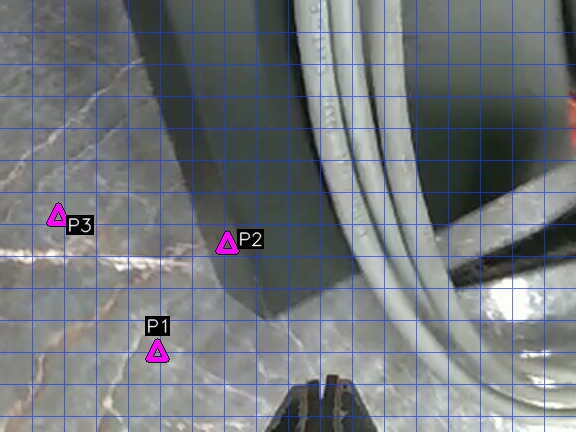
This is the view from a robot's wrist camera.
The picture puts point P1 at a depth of 8 inches.
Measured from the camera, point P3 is 7 inches away.
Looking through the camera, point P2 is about 7 inches away.
